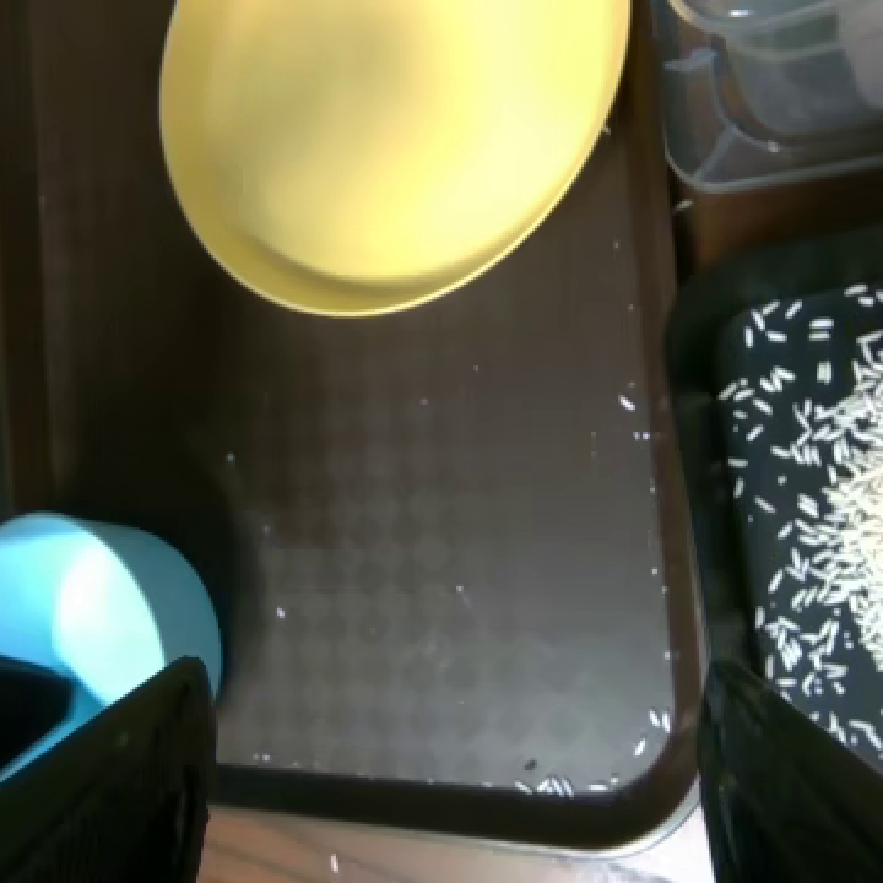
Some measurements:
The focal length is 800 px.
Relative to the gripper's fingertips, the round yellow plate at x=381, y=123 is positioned 2.6 centimeters to the left, 5.5 centimeters up and 24.5 centimeters forward.
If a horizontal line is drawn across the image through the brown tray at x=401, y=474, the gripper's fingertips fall below it.
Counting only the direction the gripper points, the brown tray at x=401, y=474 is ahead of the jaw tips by 19.0 centimeters.
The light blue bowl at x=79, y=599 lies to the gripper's left.
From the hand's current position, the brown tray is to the left.
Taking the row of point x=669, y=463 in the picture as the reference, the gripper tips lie below it.
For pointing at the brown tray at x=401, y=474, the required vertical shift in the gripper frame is down.
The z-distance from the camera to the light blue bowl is 35.3 centimeters.
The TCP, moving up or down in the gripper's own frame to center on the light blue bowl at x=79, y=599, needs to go 14.1 centimeters down.
